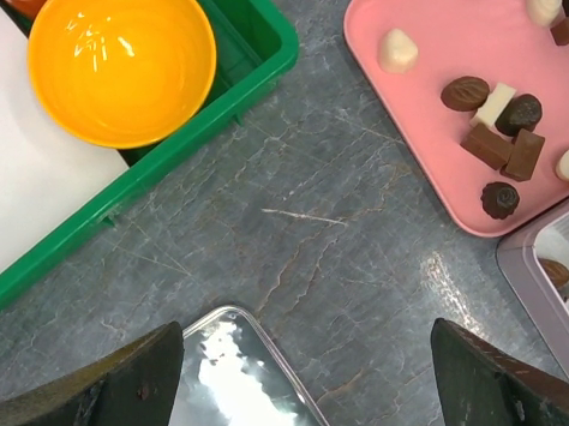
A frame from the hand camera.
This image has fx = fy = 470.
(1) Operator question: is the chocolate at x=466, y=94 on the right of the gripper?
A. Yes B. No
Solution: A. Yes
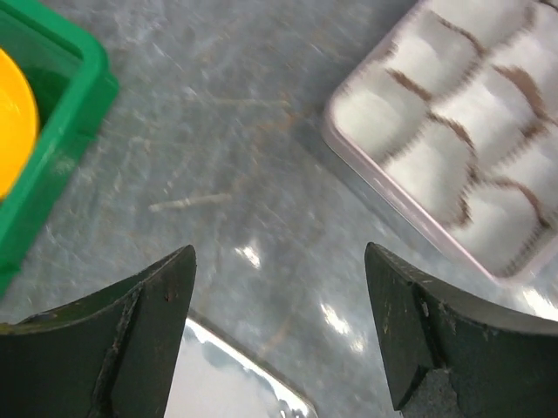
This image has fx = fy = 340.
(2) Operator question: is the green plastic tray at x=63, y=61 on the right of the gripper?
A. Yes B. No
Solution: B. No
